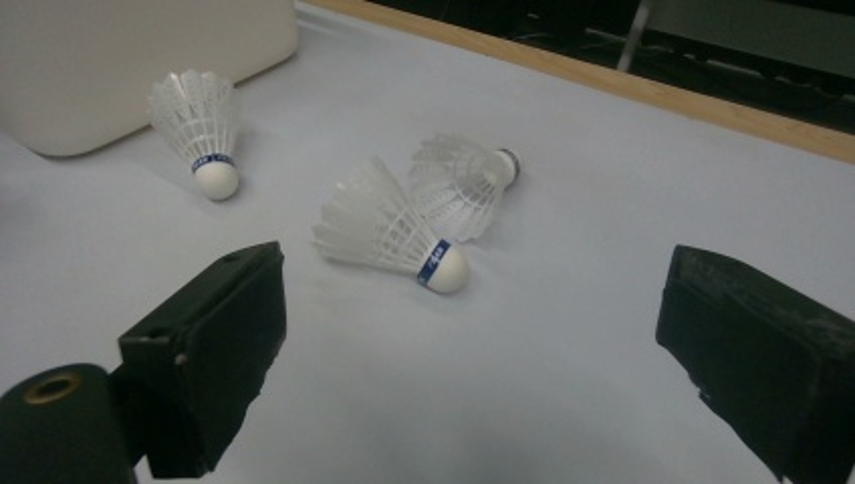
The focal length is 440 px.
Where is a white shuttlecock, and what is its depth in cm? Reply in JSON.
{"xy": [194, 97], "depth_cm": 28.0}
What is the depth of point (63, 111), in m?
0.284
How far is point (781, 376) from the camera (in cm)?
6.3
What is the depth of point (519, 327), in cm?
23.5
